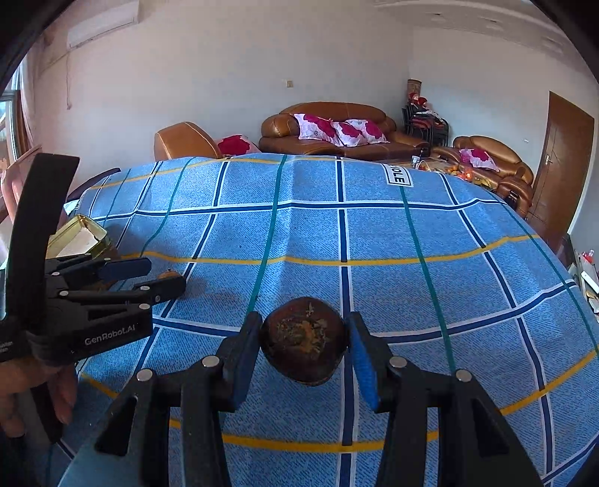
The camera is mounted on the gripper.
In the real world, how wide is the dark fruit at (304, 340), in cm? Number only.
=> 4.2
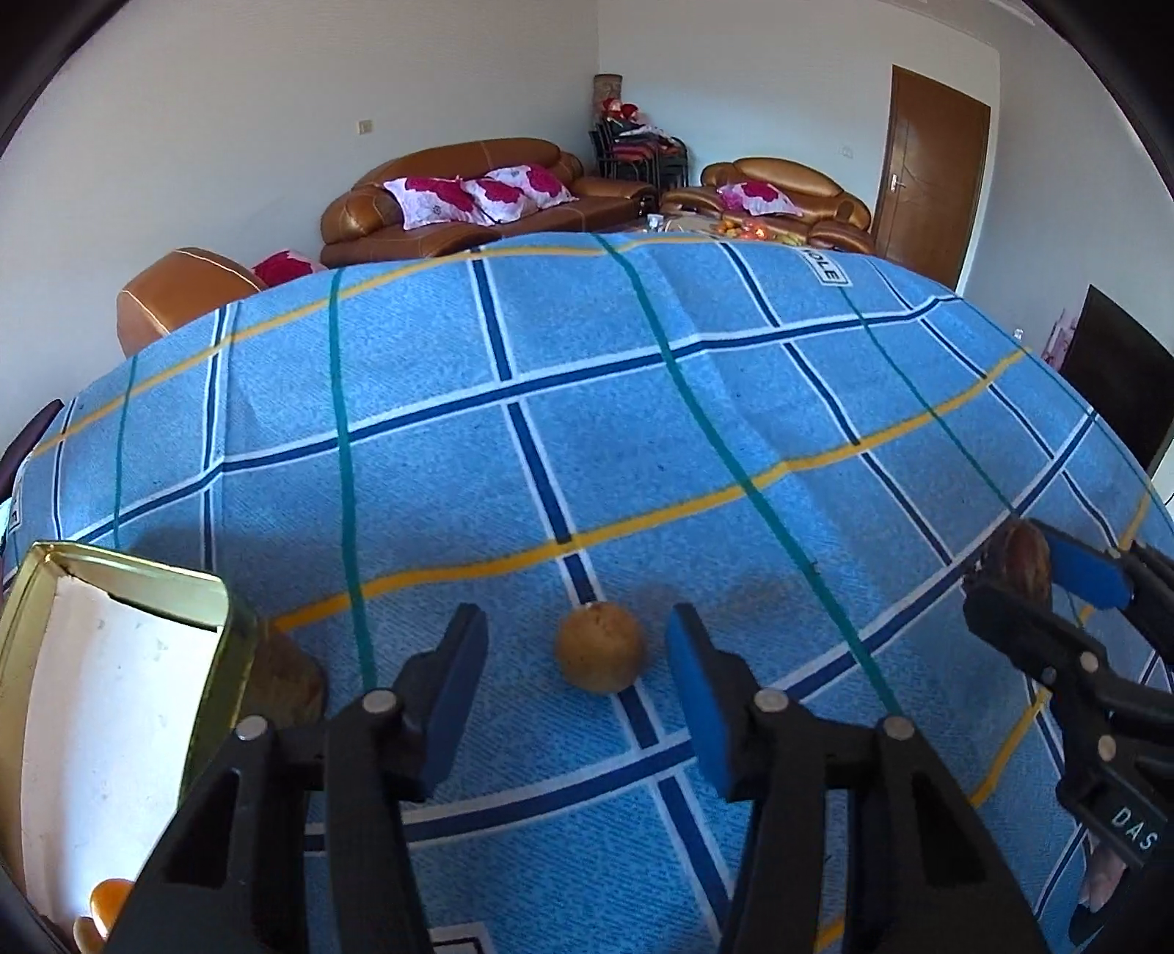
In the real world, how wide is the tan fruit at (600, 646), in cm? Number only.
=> 2.6
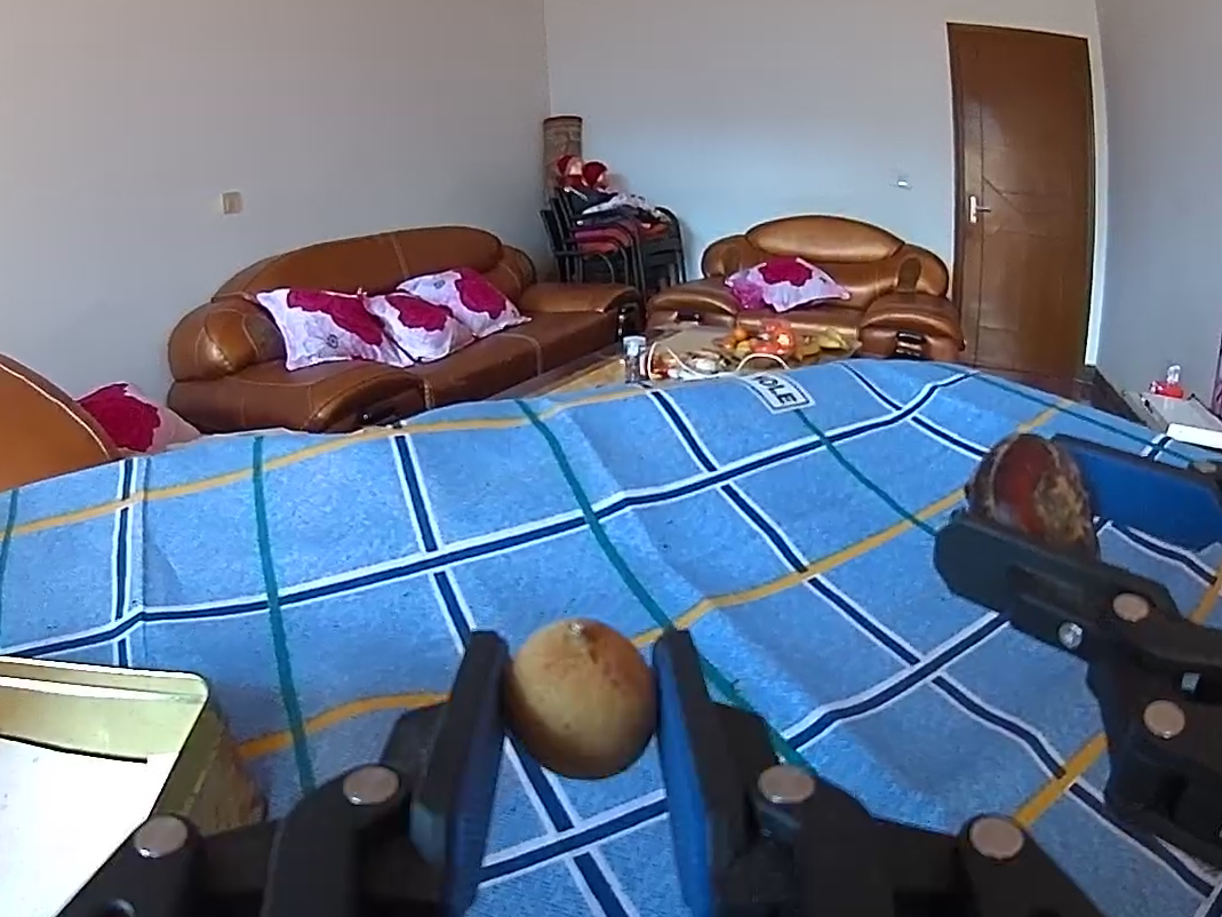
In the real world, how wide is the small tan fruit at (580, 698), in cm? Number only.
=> 2.3
